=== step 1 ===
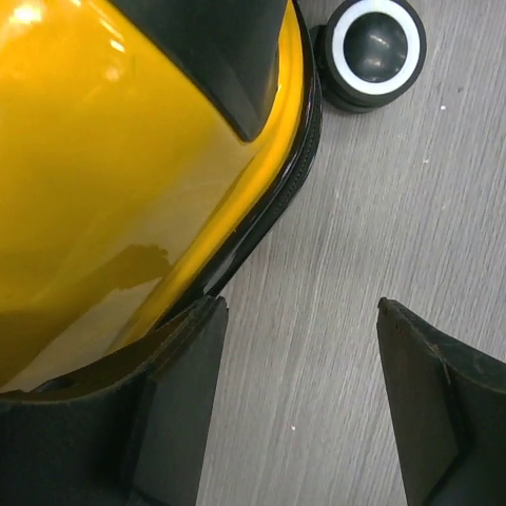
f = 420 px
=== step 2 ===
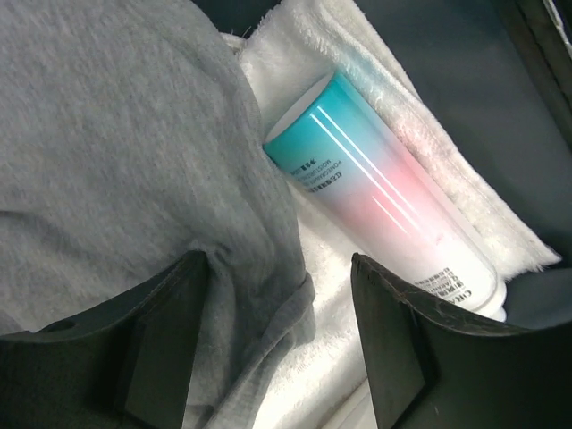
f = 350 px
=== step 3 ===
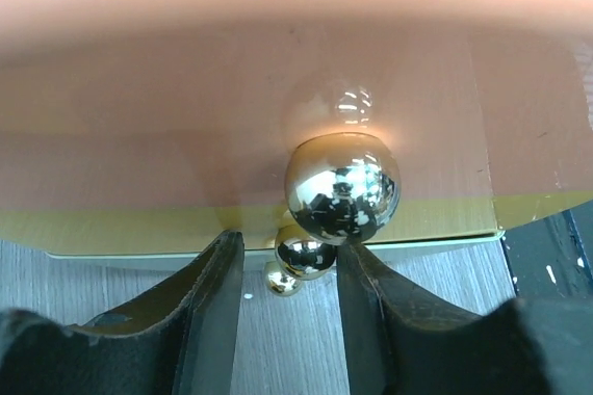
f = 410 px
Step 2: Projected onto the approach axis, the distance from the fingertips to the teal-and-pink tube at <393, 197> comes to 0.6 inches.
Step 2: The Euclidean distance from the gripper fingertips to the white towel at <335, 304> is 2.0 inches.
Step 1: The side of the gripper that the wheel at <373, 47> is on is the right.
